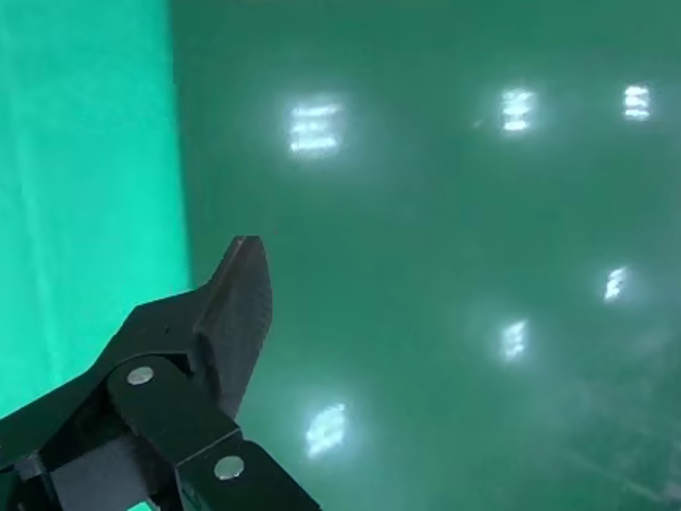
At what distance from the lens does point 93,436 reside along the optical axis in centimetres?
10.4

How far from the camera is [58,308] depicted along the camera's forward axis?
0.498m

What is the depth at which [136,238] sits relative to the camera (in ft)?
1.714

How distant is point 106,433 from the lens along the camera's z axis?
0.105 metres

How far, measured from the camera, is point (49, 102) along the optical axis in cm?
46.9

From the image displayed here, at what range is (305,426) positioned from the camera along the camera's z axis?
0.662 m
